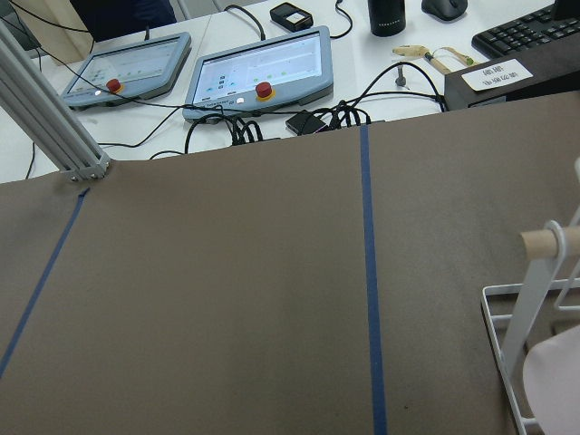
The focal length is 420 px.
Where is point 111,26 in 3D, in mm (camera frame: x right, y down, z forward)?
(-566, -599, 1322)

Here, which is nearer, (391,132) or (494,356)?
(494,356)

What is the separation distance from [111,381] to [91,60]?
3.111ft

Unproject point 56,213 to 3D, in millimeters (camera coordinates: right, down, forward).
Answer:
(-331, -4, 590)

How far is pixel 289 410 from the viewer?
1.135 ft

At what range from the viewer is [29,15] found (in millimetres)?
1071

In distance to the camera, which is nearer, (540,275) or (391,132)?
(540,275)

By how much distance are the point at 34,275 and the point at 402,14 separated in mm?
780

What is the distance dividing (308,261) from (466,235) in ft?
0.514

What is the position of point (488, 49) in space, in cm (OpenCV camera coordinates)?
(34.0, -28.8, 72.1)

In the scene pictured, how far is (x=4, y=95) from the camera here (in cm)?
50.3

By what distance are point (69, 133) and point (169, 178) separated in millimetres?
137

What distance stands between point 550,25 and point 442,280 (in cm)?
58.4

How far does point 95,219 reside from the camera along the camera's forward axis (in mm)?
560

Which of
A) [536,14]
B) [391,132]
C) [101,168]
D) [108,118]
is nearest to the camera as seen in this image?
[391,132]

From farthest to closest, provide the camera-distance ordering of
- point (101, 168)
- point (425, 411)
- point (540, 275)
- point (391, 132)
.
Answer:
point (101, 168)
point (391, 132)
point (425, 411)
point (540, 275)

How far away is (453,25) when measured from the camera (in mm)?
810

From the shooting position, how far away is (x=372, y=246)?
1.393 feet

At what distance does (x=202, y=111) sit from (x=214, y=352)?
0.520 meters

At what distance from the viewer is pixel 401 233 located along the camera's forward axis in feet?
1.397

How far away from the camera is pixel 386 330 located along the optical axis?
1.207ft

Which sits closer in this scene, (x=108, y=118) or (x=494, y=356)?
(x=494, y=356)

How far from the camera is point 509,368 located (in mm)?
304
